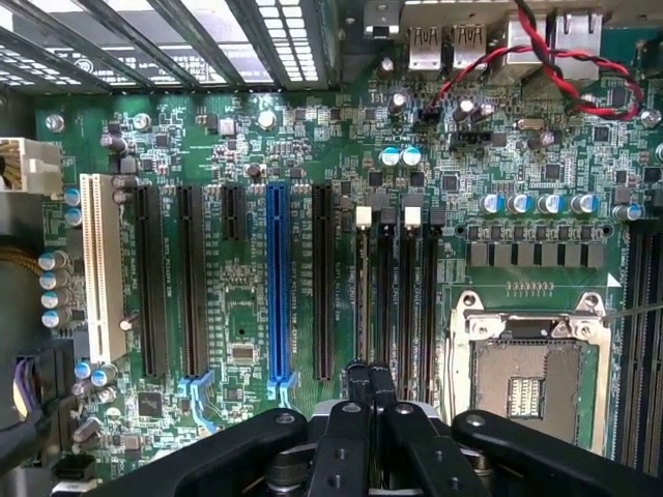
Q: What depth would a depth sensor at the camera report for the spot at pixel [105, 158] (centimeters)? Number only.
A: 19.0
Q: In this image, is the spot at pixel [326, 93] over 10 cm away from the camera?
A: yes
Q: Depth reading at the spot at pixel [120, 472] (centimeters)? Number only.
A: 20.7
Q: How far does the camera sit from the spot at pixel [183, 319] (centimeters)? Number only.
A: 18.9
